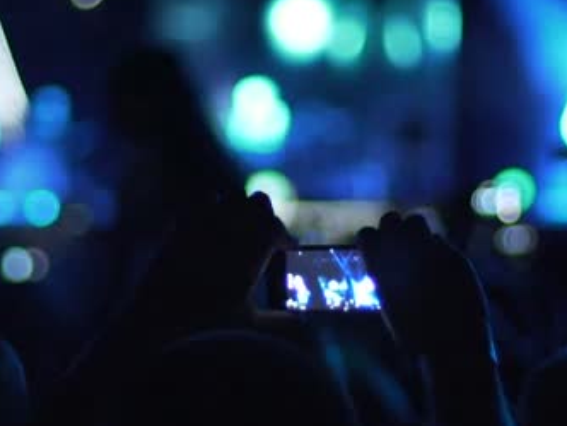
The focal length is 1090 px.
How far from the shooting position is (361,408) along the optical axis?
2.84 m

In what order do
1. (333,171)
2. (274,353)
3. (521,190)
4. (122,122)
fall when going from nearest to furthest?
(274,353) < (122,122) < (521,190) < (333,171)

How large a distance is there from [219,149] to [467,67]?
37.6 ft

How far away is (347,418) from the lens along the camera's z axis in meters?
1.33

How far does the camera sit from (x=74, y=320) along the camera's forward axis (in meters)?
4.43

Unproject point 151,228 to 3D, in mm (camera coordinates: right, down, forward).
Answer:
(-432, 50, 3578)

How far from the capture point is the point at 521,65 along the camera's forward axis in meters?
14.2

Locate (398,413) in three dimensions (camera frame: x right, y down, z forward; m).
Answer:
(0.30, 0.52, 2.84)

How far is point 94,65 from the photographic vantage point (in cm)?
1573

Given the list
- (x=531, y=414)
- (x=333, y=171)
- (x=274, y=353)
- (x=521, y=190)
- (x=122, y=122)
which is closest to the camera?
(x=274, y=353)

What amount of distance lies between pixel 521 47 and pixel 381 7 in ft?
12.3

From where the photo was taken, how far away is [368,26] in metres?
17.5

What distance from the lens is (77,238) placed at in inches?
518

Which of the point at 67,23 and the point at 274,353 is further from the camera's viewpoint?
the point at 67,23

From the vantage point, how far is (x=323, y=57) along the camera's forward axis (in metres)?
17.7

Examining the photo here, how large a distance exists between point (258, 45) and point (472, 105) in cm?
423

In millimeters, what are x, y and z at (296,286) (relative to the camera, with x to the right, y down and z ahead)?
(24, 138, 2044)

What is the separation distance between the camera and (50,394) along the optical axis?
152 cm

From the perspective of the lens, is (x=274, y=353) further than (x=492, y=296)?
No

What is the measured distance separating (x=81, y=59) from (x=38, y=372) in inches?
504

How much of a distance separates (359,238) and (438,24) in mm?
15023

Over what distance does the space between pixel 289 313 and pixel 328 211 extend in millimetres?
13741
